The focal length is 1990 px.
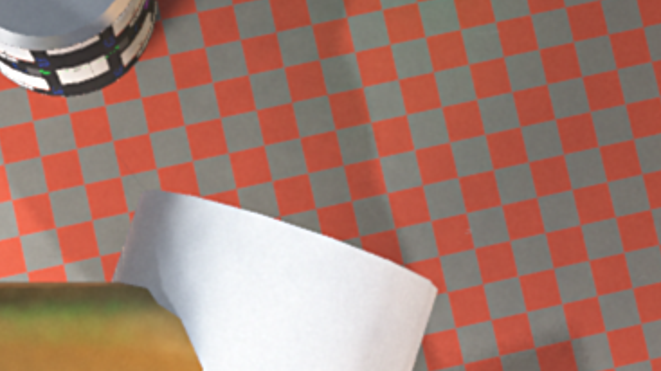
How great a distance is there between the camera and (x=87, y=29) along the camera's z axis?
0.704 m

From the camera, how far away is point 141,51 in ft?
2.631

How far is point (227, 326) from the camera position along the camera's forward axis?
0.622 m

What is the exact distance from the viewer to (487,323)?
0.808 metres

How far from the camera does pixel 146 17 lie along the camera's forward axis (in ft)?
2.526

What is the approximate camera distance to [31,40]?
70.3cm
